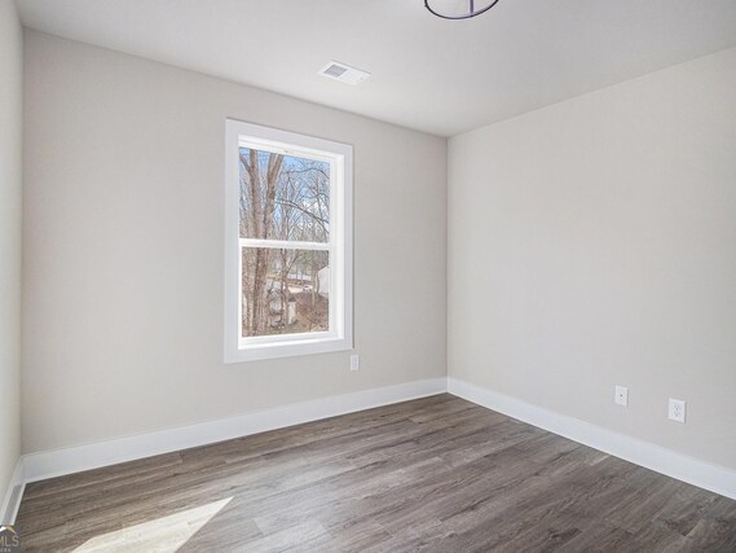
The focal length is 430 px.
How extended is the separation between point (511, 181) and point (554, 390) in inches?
66.5

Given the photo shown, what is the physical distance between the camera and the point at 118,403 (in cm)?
254

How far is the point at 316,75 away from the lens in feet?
9.25

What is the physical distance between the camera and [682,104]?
2.63 meters

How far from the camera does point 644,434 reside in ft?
9.13

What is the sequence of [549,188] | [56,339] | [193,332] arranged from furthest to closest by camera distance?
[549,188]
[193,332]
[56,339]

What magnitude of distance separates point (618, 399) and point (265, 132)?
304 cm

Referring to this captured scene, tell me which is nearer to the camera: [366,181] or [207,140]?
[207,140]

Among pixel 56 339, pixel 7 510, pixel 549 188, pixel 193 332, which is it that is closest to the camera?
pixel 7 510

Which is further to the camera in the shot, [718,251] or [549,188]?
[549,188]

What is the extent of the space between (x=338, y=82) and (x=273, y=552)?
2.74m

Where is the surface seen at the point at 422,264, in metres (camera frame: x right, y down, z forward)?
(0.50, -0.11, 4.03)

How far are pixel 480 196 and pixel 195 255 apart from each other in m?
2.48

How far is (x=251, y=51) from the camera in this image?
2501mm

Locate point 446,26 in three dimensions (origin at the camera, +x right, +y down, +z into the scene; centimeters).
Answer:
(41, -131, 227)

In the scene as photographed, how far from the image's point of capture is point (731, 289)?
2.44m

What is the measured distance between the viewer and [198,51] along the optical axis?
2502 mm

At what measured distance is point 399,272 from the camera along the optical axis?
12.7ft

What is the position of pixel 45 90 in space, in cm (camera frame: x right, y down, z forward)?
(-179, -103, 232)

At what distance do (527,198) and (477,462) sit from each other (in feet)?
6.70

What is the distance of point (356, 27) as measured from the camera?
7.43ft

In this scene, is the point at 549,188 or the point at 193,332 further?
the point at 549,188

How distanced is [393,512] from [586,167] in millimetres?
2589
